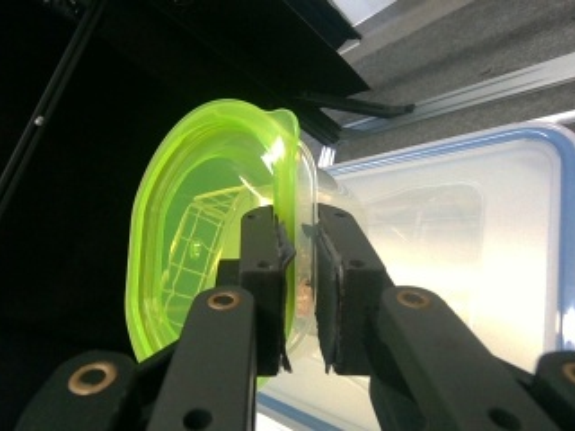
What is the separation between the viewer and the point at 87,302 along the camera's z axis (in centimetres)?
111.2

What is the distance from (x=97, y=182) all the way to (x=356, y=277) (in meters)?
1.201

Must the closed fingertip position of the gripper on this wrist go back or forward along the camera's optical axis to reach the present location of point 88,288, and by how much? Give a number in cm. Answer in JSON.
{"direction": "forward", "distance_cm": 100.2}

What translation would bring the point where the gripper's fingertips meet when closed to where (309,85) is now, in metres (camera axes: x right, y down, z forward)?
(0.085, -0.514, 1.417)

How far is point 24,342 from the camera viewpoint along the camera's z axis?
99.9 centimetres

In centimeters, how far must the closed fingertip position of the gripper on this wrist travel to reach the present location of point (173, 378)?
6.3

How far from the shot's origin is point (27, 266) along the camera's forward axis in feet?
3.289

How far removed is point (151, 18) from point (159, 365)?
1344 mm

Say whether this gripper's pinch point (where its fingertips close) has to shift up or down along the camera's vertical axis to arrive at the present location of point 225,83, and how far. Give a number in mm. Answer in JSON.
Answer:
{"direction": "up", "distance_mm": 478}

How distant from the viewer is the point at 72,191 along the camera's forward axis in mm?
1076

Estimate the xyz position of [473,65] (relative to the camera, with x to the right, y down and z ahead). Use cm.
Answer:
(61.6, -50.0, 133.9)

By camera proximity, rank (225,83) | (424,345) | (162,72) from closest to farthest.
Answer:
(424,345), (162,72), (225,83)

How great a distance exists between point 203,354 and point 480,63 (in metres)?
1.509

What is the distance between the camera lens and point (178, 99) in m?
1.310

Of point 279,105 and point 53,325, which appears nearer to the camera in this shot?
point 53,325

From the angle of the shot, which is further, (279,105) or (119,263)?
(279,105)

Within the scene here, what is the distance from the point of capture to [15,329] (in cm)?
98.3

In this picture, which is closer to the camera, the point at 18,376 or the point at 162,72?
the point at 18,376

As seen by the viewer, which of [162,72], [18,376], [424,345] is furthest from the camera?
[162,72]

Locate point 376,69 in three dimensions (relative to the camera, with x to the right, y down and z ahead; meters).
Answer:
(0.379, -0.630, 1.703)

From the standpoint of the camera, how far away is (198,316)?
68 millimetres

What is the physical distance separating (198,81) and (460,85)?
884 mm

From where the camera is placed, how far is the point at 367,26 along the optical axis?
1865 mm

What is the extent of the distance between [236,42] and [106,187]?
674mm

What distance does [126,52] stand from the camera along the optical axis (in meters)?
1.151

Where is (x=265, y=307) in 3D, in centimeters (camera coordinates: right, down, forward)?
(-0.5, 1.9, 8.2)

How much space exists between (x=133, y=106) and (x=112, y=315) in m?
0.654
